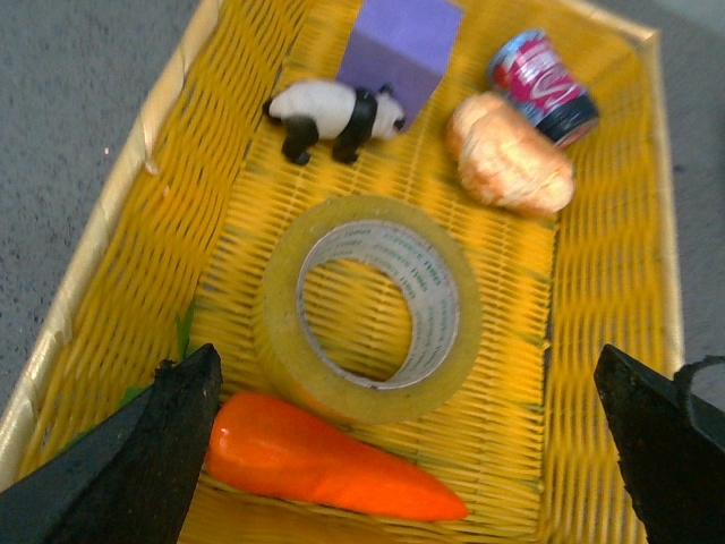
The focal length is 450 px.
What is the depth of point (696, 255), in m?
0.365
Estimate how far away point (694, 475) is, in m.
0.074
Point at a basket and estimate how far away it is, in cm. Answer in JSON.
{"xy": [202, 193], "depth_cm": 23.6}
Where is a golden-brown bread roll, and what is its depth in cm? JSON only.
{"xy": [512, 169], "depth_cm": 27.1}
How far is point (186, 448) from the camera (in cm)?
8.3
